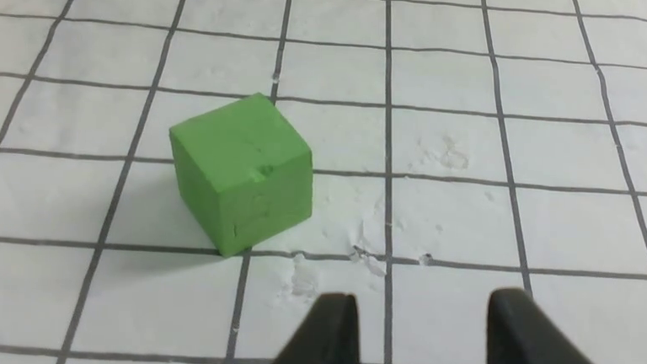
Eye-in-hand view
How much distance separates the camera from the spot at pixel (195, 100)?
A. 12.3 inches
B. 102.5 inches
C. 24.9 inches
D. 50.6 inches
A. 12.3 inches
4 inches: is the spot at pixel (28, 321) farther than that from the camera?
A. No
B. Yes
B. Yes
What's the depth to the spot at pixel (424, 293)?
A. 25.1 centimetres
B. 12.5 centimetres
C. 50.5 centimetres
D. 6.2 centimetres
A. 25.1 centimetres
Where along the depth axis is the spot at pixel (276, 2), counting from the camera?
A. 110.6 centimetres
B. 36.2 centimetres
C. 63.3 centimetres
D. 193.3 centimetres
B. 36.2 centimetres
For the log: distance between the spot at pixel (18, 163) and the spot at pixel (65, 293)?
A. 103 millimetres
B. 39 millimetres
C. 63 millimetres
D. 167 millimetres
C. 63 millimetres
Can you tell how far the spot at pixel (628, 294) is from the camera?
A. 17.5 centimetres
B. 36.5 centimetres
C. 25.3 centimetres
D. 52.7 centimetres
C. 25.3 centimetres
